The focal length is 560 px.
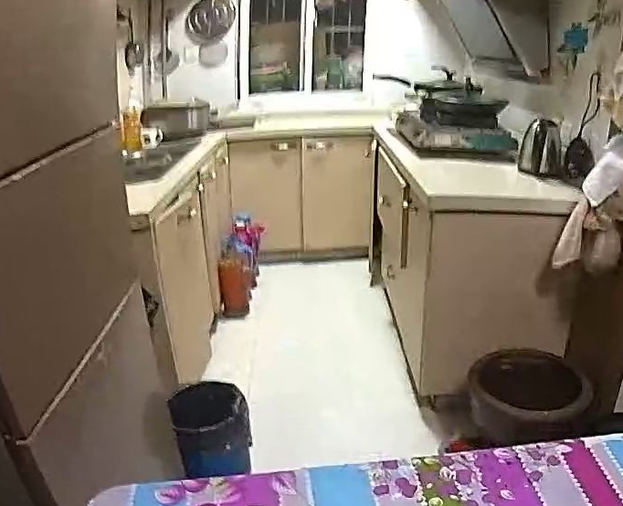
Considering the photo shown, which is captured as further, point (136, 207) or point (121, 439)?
point (136, 207)

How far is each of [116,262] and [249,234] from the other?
1.807 meters

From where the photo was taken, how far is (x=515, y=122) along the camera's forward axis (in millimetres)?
2218

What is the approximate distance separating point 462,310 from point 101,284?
113.5cm

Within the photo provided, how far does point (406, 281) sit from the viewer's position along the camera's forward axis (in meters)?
2.090

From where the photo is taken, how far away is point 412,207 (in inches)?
75.31

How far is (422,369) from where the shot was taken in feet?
6.044

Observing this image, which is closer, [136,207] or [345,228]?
[136,207]

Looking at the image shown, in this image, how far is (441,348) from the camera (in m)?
1.800

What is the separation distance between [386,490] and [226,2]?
3.146 m

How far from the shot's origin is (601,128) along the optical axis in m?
1.589

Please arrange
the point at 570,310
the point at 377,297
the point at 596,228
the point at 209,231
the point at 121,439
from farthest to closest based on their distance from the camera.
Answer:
1. the point at 377,297
2. the point at 209,231
3. the point at 570,310
4. the point at 596,228
5. the point at 121,439

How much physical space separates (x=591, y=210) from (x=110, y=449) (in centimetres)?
133.5

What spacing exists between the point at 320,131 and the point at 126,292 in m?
2.026

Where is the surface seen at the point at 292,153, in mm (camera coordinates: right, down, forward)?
(-116, -541, 3045)

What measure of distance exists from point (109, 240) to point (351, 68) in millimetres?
2716

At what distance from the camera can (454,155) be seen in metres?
2.144

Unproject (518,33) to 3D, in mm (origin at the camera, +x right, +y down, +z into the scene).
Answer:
(732, -900, 1989)

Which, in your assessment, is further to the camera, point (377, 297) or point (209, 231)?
point (377, 297)

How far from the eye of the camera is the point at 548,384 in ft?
5.413

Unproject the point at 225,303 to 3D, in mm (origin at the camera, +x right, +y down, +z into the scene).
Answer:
(-421, 231, 2726)

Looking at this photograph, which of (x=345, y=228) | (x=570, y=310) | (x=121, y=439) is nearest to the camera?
(x=121, y=439)

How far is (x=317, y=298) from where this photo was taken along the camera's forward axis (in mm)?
2856
